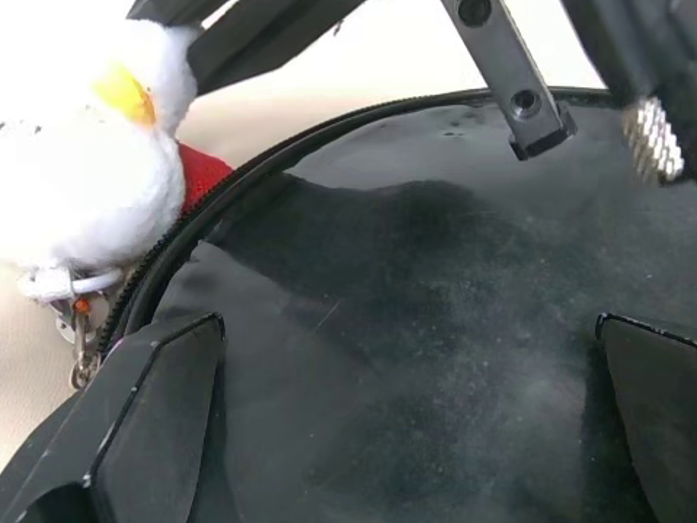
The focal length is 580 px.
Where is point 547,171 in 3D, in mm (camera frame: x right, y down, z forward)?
(47, -21, 133)

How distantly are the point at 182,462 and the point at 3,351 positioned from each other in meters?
0.07

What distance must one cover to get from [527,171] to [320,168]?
5.0 centimetres

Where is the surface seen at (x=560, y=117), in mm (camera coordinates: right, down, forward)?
(48, -33, 130)

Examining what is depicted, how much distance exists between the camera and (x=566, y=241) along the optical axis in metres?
0.12

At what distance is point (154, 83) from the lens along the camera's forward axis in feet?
0.42

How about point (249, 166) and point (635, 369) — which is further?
point (249, 166)

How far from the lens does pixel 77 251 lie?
12.3 centimetres

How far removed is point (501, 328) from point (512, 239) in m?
0.02

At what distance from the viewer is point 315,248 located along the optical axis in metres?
0.13

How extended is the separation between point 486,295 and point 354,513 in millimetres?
49

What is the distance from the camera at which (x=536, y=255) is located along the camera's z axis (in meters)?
0.12

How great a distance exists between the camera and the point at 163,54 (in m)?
0.13

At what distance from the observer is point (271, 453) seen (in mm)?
93

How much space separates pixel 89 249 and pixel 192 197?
2.6 centimetres

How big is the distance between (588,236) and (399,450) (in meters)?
0.06

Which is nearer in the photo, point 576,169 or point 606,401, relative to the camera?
point 606,401

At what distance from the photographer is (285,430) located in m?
0.10

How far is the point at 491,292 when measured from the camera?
112 millimetres

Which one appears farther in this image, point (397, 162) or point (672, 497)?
point (397, 162)

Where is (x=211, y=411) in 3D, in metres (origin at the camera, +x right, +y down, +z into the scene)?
(-0.024, 0.026, 0.100)
